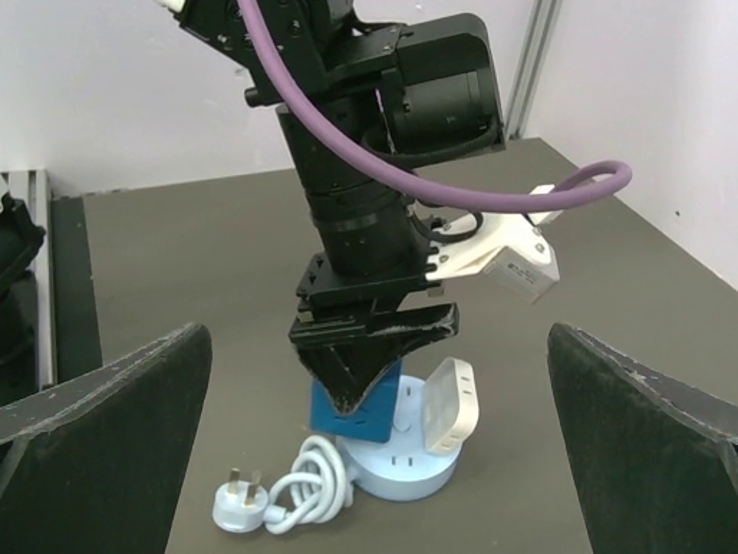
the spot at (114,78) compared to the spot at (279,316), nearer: The spot at (279,316).
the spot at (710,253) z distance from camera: 68.7 cm.
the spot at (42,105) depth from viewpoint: 68.7 cm.
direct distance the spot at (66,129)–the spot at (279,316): 39.7 cm.
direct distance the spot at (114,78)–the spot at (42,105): 9.0 cm.
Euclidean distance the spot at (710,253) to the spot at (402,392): 47.3 cm.
